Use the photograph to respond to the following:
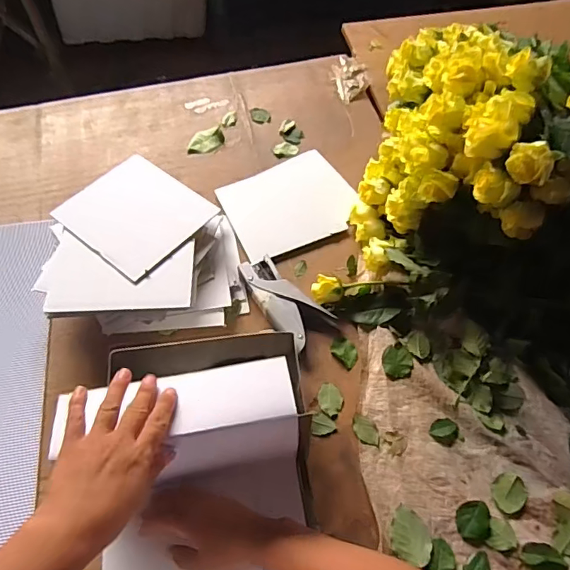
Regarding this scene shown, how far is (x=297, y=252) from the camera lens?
730 mm

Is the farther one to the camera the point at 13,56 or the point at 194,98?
the point at 13,56

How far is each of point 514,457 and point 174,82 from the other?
84.5cm

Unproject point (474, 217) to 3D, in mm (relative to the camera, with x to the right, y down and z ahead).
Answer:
(234, -83, 609)

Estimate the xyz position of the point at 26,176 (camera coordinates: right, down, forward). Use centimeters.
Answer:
(-42.7, -17.8, 82.6)

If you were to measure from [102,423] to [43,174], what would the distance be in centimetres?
59.0

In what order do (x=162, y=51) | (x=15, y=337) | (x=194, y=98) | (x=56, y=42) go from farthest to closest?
1. (x=162, y=51)
2. (x=56, y=42)
3. (x=194, y=98)
4. (x=15, y=337)

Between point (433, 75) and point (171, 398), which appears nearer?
point (171, 398)

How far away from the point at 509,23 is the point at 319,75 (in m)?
0.46

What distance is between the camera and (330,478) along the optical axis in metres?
0.54

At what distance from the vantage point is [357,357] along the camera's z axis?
63.3 cm

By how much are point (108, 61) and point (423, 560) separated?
7.503 ft

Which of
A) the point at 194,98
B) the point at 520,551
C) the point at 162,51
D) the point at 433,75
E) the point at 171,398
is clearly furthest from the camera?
the point at 162,51

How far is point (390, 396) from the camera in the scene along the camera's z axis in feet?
1.97

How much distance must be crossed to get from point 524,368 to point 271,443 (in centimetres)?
32.4

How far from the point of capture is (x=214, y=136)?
0.86 metres

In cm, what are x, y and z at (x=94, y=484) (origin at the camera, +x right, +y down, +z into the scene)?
(-13.6, 14.2, 34.6)

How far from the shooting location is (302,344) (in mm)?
629

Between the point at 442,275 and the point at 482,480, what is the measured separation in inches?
9.84

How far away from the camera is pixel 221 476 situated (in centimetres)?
51.1

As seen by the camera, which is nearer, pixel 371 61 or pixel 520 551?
pixel 520 551

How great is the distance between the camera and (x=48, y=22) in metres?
1.92

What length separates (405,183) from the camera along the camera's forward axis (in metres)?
0.63
